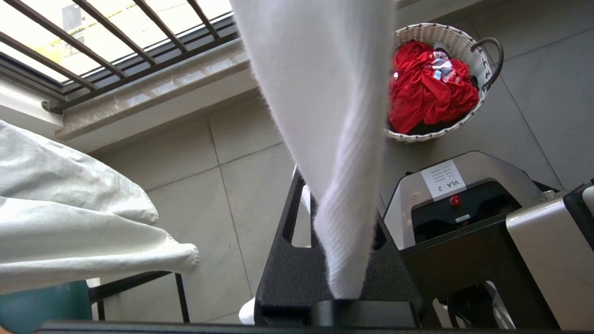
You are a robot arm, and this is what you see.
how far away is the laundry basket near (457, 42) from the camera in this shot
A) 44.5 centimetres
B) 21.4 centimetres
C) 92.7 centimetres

C) 92.7 centimetres

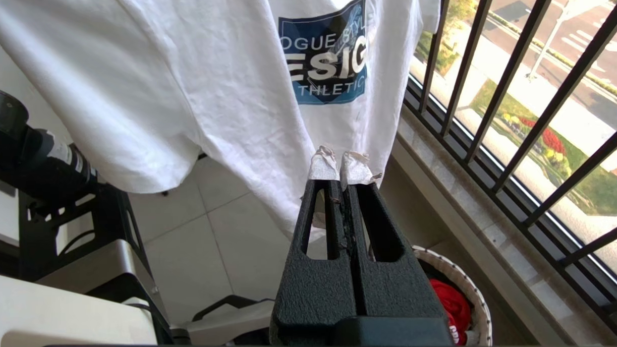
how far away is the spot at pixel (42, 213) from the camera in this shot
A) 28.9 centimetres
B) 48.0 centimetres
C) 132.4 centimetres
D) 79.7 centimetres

B) 48.0 centimetres

